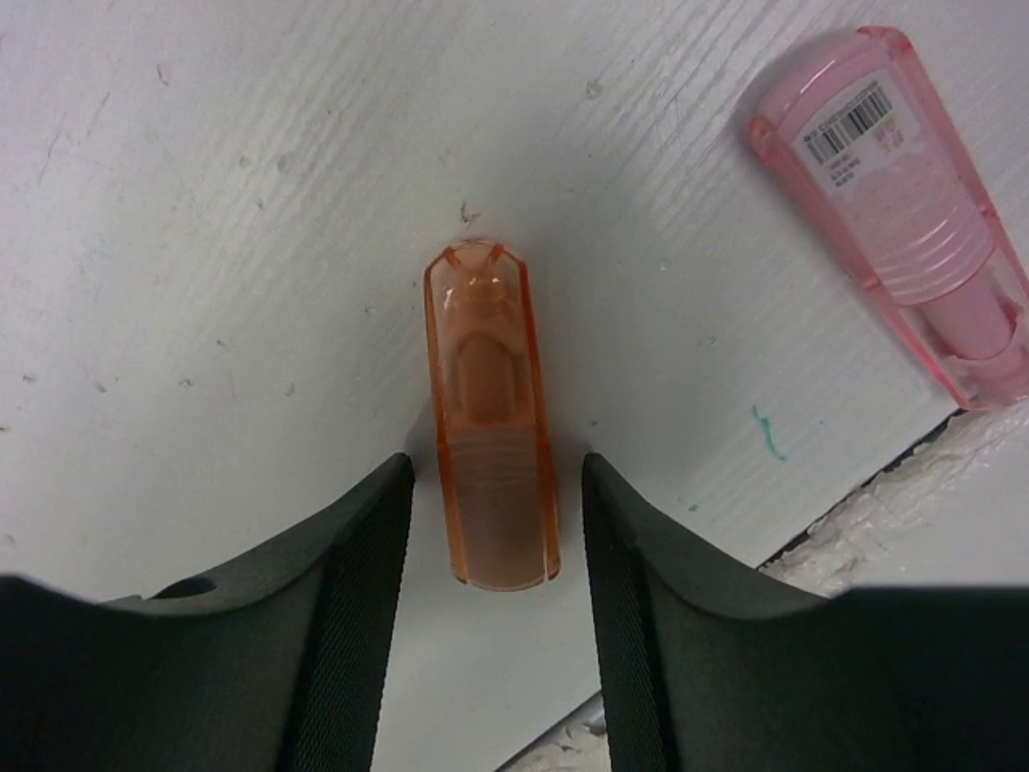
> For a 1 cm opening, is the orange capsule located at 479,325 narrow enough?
No.
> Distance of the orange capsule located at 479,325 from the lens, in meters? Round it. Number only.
0.12
